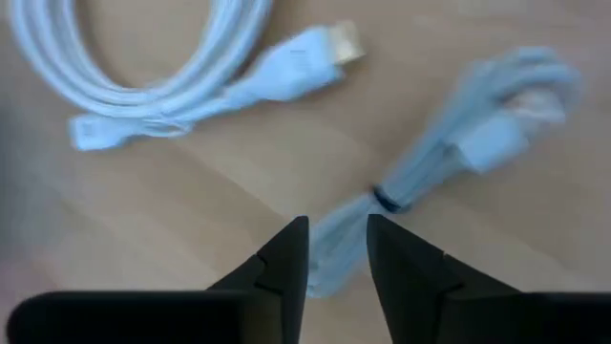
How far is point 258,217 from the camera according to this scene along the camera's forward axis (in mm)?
138

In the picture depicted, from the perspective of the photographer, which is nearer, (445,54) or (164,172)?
(445,54)

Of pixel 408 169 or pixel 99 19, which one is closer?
pixel 408 169

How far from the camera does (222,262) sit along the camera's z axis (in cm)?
15.0

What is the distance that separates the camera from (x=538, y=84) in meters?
0.085

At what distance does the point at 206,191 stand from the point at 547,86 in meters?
0.134

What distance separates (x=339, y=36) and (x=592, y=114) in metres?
0.080

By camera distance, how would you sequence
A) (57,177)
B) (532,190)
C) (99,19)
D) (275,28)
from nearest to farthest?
1. (532,190)
2. (275,28)
3. (99,19)
4. (57,177)

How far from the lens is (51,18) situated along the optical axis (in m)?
0.147

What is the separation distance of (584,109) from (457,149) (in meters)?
0.040

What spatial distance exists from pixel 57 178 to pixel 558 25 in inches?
9.86

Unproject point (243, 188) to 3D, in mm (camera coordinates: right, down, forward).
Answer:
(-28, 7, 138)

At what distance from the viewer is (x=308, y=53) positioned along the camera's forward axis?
104mm

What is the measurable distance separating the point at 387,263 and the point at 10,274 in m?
0.286

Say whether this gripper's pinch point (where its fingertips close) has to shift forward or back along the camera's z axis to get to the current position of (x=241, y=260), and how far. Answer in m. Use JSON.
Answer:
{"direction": "forward", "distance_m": 0.036}

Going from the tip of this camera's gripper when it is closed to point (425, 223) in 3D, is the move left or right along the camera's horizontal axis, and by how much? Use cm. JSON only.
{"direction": "right", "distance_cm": 3.3}

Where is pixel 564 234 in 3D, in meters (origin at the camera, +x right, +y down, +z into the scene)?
(0.083, 0.020, 0.098)

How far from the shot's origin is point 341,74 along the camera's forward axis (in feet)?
0.376

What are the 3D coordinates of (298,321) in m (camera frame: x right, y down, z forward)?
(-0.002, 0.038, 0.079)

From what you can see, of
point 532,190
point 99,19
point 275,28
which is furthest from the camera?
point 99,19

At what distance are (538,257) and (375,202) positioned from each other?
5.7cm

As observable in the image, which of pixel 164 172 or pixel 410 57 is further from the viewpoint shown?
pixel 164 172

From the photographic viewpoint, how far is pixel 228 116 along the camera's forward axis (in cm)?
13.5

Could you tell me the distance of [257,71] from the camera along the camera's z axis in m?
0.113

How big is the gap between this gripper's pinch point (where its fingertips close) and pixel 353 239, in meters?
0.011

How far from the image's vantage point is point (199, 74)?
0.121m

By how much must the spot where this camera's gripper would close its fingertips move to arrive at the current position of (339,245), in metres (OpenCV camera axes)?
(0.002, 0.008, 0.007)
